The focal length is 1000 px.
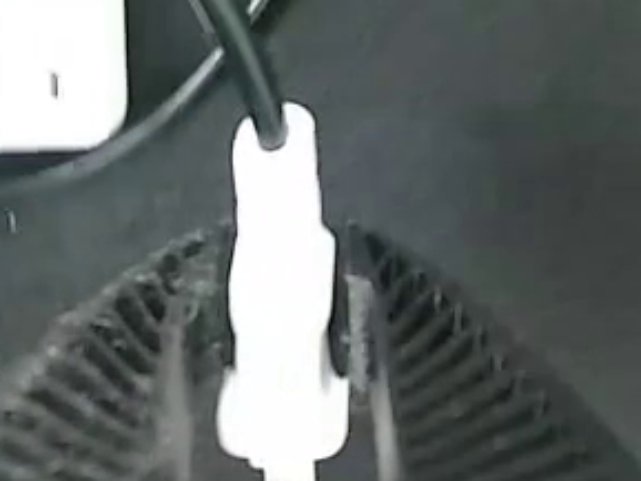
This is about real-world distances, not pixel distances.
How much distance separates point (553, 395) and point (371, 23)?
9.8 centimetres

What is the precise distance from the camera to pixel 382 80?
0.185 meters

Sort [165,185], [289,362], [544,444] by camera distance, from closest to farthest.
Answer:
[544,444]
[289,362]
[165,185]

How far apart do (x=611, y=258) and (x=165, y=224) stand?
0.087 m

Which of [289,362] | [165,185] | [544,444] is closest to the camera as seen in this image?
[544,444]

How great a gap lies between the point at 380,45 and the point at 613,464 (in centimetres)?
10.7

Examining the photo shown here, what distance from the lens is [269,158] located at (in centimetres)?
12.8

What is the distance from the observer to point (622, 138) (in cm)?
19.1

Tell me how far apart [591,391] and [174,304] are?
0.381 ft

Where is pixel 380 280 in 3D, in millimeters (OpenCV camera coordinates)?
(7, 5, 124)

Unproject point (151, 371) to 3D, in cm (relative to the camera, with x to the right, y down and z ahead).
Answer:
(-1.7, 1.3, 10.6)

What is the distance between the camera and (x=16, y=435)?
0.098 m

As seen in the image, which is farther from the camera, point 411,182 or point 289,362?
point 411,182

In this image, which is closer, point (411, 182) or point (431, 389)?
point (431, 389)

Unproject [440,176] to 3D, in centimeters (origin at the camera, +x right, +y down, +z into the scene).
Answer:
(2.3, -1.2, 19.1)

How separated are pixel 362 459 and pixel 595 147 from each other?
0.250 feet

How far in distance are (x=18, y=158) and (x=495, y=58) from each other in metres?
0.089

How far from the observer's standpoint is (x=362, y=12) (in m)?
0.181

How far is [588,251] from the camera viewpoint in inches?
7.77

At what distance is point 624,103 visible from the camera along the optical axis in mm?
189

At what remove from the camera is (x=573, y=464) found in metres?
0.093

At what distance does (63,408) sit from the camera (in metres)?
0.101
